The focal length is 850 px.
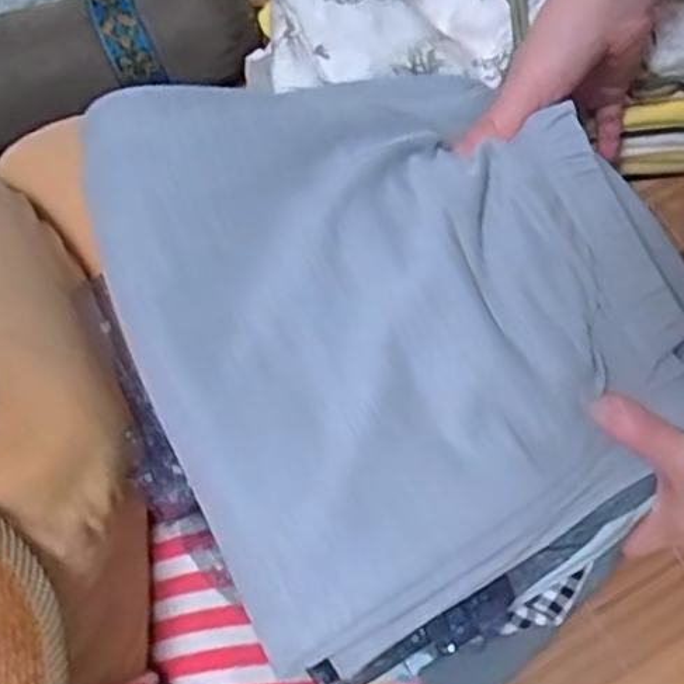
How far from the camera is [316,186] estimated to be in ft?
1.379

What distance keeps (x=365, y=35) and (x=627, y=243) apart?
0.698 ft

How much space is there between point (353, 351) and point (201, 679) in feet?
0.626

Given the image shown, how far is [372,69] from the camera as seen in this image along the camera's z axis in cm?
50.1

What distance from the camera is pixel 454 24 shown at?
51.9cm

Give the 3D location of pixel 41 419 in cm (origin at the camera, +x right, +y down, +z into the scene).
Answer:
(-13.4, 3.6, 42.8)

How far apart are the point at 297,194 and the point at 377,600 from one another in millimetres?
191

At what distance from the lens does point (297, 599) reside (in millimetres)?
367

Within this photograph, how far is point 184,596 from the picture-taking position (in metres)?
0.463

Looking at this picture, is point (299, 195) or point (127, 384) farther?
point (127, 384)

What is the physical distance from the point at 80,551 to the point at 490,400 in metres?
0.197

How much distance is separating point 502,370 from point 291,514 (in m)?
0.111

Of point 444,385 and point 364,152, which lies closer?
point 444,385

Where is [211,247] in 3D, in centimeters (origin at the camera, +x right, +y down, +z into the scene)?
(-5.6, -4.3, 40.5)

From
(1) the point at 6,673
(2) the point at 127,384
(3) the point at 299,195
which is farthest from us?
(2) the point at 127,384

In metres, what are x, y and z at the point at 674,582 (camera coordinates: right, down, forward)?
(0.203, 0.147, 0.490)

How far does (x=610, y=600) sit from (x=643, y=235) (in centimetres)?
23.1

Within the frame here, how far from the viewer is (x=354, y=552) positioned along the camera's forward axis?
37.1cm

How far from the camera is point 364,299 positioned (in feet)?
1.291

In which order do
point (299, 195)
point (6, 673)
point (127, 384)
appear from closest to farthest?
point (6, 673), point (299, 195), point (127, 384)

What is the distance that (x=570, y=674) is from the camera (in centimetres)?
48.1

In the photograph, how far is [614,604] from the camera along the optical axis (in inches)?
19.34

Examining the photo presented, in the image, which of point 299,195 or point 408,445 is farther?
point 299,195
